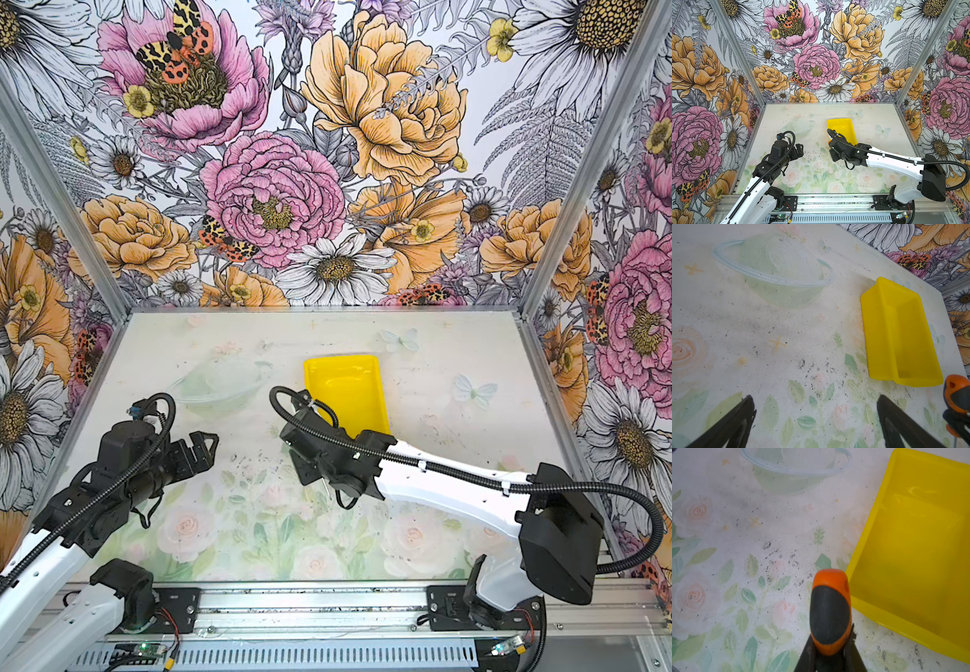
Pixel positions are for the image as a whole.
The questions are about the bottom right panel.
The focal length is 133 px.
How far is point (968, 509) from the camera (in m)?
0.236
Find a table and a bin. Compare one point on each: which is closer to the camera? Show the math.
Table: pixel (725, 541), depth ≈ 27.1 cm
Bin: pixel (932, 553), depth ≈ 23.4 cm
Comparison: 23.4 < 27.1
Closer: bin
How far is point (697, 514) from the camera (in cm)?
29.0
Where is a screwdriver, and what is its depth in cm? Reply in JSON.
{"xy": [830, 603], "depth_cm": 7.1}
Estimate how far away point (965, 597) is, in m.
0.186
